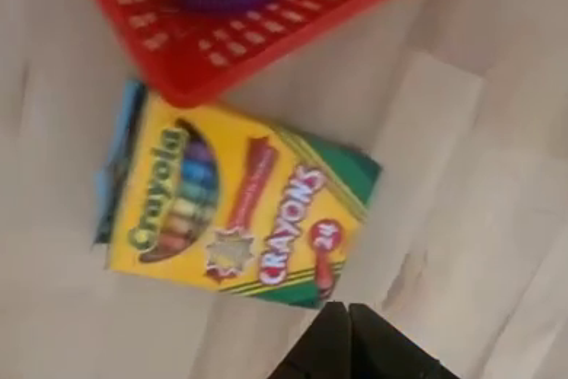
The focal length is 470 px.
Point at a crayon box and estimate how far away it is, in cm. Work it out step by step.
Location: (235, 196)
Edge pixels: (104, 169), (351, 246)
Apparent size = √((351 - 104)² + (246 - 169)²) = 259 px
Real size ≈ 11.1 cm
Distance = focal length · real size / apparent size = 470 · 11.1 / 259 = 20.1 cm
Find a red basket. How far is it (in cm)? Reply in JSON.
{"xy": [200, 53], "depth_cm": 15.2}
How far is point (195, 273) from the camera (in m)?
0.200
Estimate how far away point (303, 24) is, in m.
0.150
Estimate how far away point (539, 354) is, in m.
0.317
